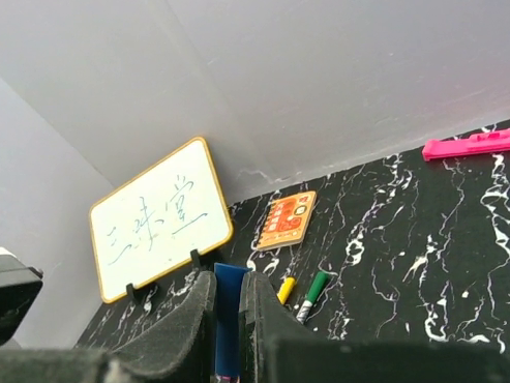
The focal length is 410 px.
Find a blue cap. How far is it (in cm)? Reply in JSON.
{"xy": [228, 318], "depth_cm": 14.5}
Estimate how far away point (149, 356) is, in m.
0.07
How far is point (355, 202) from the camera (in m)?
0.56
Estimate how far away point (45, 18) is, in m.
0.66
